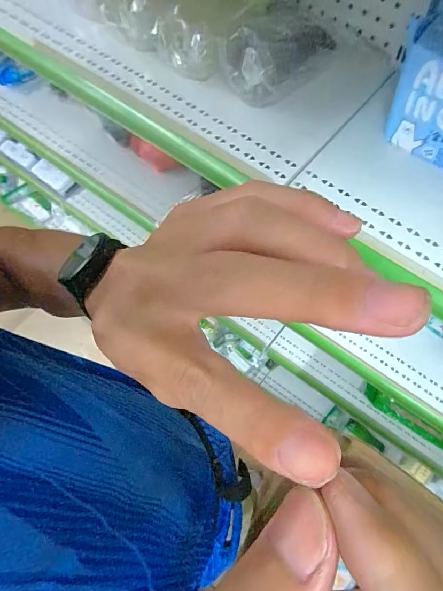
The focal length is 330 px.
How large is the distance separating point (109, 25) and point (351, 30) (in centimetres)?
37.9

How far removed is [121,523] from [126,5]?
62.7 cm

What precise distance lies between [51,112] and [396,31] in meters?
0.906

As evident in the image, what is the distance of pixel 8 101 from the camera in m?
1.105

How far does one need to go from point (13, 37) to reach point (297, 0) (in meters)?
0.457

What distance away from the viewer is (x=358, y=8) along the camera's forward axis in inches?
21.54

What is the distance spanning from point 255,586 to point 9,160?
1708 millimetres

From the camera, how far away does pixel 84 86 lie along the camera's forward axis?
57.5 centimetres

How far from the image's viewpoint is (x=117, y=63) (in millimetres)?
587

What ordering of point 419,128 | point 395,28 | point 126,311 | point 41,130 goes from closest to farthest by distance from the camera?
point 126,311 < point 419,128 < point 395,28 < point 41,130

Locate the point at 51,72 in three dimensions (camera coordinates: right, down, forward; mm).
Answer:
(-246, -328, 608)

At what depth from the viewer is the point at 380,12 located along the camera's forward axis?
1.737 ft

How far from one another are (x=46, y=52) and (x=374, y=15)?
501mm

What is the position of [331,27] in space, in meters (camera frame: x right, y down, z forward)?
(0.195, -0.438, 0.592)

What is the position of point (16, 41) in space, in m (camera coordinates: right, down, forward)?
(-0.302, -0.378, 0.630)

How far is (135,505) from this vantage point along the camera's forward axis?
27.9 centimetres

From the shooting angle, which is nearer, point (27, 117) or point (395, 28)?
point (395, 28)

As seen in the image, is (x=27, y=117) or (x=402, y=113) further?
(x=27, y=117)

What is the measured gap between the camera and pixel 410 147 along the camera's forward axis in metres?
0.443

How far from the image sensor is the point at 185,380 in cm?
10.6

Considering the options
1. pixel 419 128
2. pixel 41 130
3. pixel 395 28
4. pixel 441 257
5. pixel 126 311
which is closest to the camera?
pixel 126 311

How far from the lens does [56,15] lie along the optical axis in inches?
26.15

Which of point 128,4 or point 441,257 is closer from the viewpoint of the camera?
point 441,257
